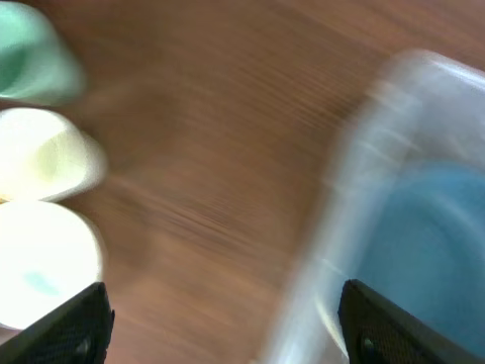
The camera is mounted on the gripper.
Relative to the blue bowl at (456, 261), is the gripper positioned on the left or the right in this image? left
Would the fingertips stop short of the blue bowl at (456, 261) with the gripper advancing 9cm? Yes
